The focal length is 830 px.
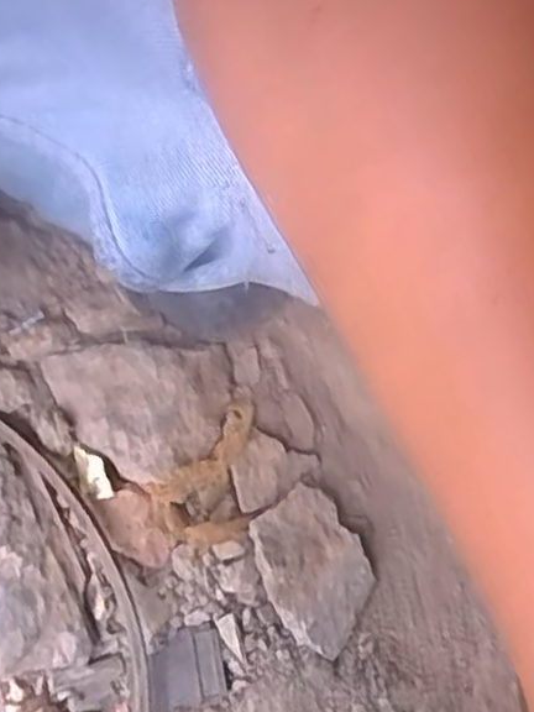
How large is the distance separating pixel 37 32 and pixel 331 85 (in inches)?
4.85

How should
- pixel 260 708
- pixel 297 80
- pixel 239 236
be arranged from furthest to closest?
1. pixel 260 708
2. pixel 239 236
3. pixel 297 80

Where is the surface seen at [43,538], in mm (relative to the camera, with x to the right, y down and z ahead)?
(-150, 122, 573)

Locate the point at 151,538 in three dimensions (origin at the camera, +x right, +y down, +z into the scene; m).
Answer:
(-0.078, 0.122, 0.572)

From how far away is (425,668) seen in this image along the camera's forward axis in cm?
54.3

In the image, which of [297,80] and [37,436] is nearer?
[297,80]

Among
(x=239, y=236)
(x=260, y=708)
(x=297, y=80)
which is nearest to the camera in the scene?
(x=297, y=80)

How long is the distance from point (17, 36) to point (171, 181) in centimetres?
6.5

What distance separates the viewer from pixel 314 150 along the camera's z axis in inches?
6.16

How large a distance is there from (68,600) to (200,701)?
0.109 m

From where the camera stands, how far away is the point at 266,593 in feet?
1.817

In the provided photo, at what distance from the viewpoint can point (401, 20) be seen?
0.141m

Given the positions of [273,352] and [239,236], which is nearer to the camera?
[239,236]

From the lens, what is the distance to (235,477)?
1.885 feet

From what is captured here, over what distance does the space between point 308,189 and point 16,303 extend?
19.03 inches

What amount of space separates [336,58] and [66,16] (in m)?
0.119

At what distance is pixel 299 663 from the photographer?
55.7cm

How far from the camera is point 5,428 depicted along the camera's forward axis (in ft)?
1.917

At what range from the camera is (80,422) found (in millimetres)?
586

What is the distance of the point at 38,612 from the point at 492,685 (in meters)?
0.295

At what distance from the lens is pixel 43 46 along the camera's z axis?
234mm

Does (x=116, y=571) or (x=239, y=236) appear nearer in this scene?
(x=239, y=236)

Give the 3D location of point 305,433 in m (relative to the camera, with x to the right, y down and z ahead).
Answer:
(0.028, 0.055, 0.593)
